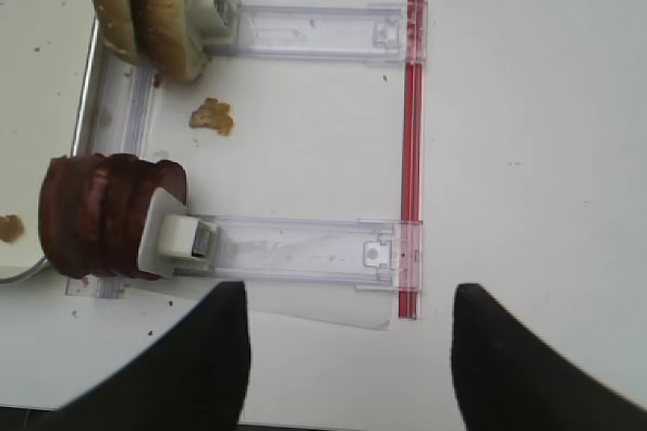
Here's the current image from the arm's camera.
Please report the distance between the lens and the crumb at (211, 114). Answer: 31.7 centimeters
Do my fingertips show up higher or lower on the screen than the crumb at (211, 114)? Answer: lower
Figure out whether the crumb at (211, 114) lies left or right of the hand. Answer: left
